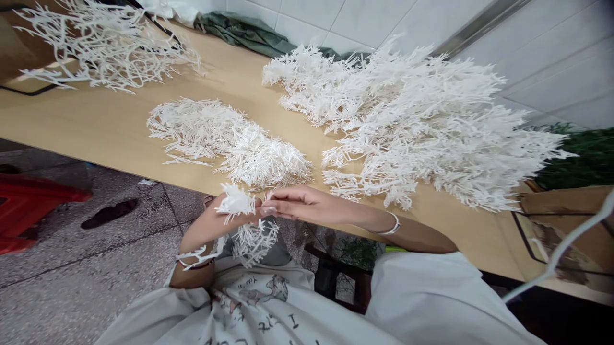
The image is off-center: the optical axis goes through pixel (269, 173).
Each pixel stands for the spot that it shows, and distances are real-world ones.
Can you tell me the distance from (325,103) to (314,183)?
0.25 meters

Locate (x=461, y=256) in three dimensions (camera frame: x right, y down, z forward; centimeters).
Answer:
(26.2, 15.1, 20.5)

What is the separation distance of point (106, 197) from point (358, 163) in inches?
50.56

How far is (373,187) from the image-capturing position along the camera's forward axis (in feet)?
0.98

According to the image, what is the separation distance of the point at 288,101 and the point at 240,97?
11.5cm

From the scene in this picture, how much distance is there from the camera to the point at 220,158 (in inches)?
10.52

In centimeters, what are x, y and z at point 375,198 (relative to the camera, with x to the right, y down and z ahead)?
(21.6, 7.0, 30.5)

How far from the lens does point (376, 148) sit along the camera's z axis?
333 millimetres

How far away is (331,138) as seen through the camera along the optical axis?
0.36 meters

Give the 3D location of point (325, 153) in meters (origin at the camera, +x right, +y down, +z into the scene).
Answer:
(0.114, -0.051, 0.303)

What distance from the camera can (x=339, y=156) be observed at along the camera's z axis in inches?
12.28

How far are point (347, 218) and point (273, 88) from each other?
436mm

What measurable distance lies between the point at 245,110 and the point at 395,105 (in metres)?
0.31

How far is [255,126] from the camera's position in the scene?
28.0cm

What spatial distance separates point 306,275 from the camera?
0.34m

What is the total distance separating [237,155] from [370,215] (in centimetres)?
21.9

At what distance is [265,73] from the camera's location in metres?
0.38

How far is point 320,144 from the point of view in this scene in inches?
13.43
